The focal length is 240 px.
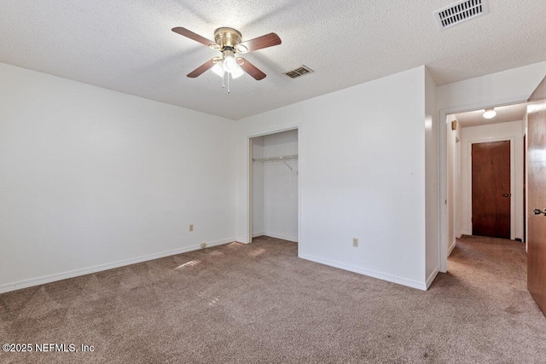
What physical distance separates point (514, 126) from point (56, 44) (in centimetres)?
760

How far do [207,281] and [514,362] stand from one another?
107 inches

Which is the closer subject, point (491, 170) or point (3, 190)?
point (3, 190)

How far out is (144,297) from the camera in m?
2.54

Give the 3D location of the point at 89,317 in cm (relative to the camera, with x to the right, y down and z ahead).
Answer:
(-163, 120, 216)

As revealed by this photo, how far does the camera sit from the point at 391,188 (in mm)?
2975

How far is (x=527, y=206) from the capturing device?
2.75 meters

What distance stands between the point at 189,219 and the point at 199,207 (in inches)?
10.6

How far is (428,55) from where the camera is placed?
2486 millimetres

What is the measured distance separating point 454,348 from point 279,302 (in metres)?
1.41

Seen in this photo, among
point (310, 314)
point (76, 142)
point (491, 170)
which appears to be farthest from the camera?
point (491, 170)

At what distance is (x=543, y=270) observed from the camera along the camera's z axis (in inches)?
86.7

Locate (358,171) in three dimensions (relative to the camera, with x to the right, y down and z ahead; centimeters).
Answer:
(114, -14, 326)

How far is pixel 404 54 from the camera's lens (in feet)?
8.11

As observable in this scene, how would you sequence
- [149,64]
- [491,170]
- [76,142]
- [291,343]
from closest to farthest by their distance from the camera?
[291,343] < [149,64] < [76,142] < [491,170]

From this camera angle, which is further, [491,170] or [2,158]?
[491,170]

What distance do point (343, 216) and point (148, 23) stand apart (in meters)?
3.02

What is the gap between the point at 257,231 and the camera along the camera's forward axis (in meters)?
5.45

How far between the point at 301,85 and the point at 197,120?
210 centimetres

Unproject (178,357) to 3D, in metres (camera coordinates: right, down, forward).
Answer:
(-0.64, 1.20, 1.67)

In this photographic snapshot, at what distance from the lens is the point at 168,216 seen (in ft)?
13.1

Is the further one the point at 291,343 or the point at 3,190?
the point at 3,190

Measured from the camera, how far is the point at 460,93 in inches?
123
